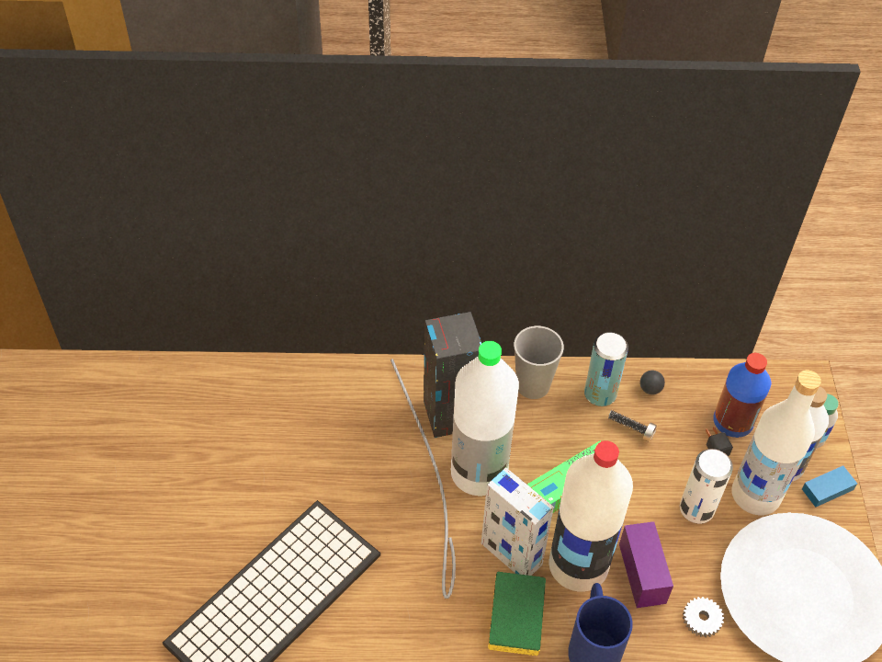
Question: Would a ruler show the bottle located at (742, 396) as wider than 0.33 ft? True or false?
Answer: False.

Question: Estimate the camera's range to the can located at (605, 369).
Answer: Approx. 6 ft.

